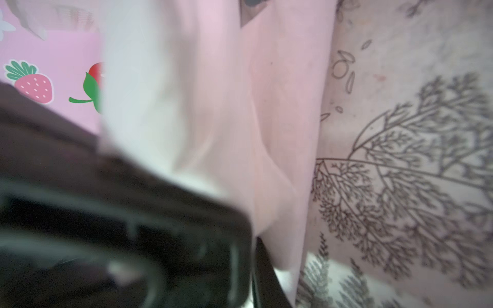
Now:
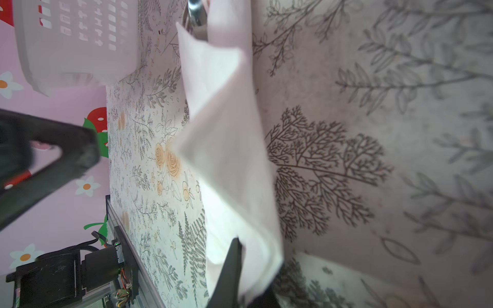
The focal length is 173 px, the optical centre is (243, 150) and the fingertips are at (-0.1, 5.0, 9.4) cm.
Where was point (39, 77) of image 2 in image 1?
[27, 8]
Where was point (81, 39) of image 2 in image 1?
out of view
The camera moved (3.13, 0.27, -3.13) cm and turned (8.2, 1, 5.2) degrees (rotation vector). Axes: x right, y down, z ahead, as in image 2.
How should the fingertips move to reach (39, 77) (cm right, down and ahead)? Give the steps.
Same point in image 1: (27, 8)
Lens distortion: small, but non-square pixels can throw off triangulation
Estimated depth ≈ 17.9 cm
Right of the camera ≈ -21.3 cm
Down from the camera ≈ -7.1 cm
From the fingertips = (right, down, depth) − fingertips = (-21.3, -7.1, 17.9) − (-0.1, 5.0, 9.4) = (-21.2, -12.1, 8.5) cm
Between the fingers? no
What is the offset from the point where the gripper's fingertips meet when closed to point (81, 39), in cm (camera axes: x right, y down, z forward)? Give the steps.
Same point in image 1: out of view, so can't triangulate
Estimated depth ≈ 18.9 cm
Right of the camera ≈ -17.9 cm
Down from the camera ≈ -11.3 cm
From the fingertips = (right, down, depth) − fingertips = (-17.9, -11.3, 18.9) − (-0.1, 5.0, 9.4) = (-17.8, -16.3, 9.5) cm
Between the fingers? no
